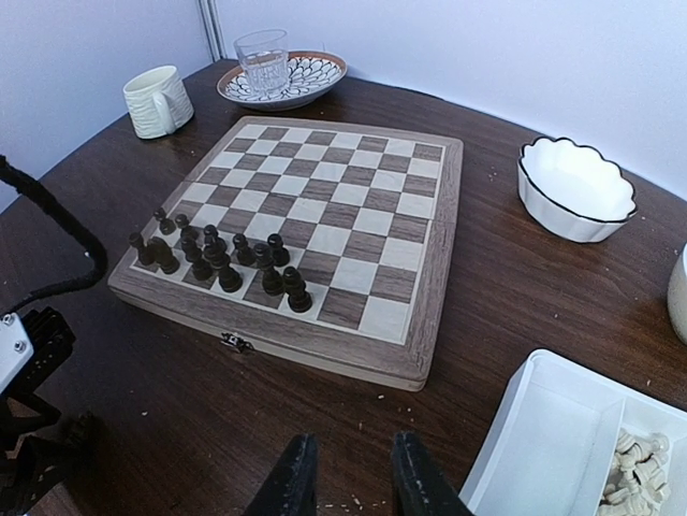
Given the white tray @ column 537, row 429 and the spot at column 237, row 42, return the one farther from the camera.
the spot at column 237, row 42

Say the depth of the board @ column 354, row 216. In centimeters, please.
31.9 centimetres

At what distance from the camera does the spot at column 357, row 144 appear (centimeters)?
39.2 centimetres

